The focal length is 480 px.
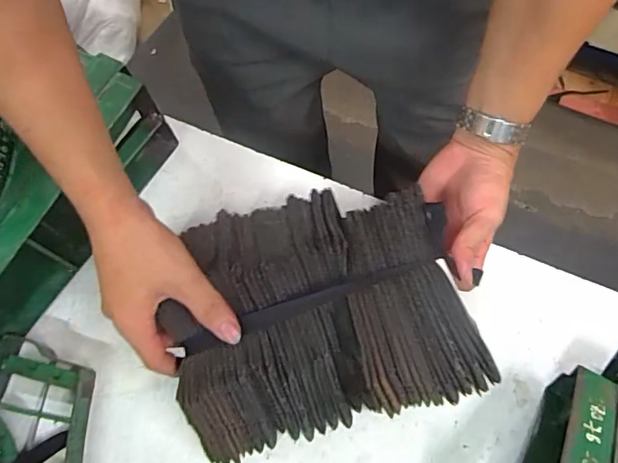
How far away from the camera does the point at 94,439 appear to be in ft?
1.471

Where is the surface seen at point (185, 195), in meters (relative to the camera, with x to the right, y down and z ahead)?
(-0.137, -0.041, 0.544)

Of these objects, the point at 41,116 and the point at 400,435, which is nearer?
the point at 41,116

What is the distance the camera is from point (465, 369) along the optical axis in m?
0.342

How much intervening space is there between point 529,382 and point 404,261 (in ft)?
0.609

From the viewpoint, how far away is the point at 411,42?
483 millimetres

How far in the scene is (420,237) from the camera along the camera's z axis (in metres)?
0.383

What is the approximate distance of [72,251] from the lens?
55.2cm

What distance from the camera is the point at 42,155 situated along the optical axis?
35.0 centimetres

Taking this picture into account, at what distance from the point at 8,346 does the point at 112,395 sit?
4.26 inches

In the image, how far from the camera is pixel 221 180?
1.810ft

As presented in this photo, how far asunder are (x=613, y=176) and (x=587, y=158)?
0.080 metres

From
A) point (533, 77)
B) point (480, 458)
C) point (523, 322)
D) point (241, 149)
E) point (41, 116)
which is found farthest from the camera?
point (241, 149)

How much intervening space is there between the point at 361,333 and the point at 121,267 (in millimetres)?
189

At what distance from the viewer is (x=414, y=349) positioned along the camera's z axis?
353mm

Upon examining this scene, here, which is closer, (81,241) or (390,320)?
(390,320)

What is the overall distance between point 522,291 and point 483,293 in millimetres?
39

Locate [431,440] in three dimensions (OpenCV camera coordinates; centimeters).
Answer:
(10.9, 18.6, 42.7)

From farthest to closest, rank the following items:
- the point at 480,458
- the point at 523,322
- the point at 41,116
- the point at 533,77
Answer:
the point at 523,322 → the point at 480,458 → the point at 533,77 → the point at 41,116

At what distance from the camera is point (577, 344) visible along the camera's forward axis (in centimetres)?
45.2

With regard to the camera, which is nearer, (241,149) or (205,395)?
(205,395)

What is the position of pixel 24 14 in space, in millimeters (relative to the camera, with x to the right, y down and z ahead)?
(-189, -144, 327)

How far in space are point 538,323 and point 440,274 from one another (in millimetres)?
166
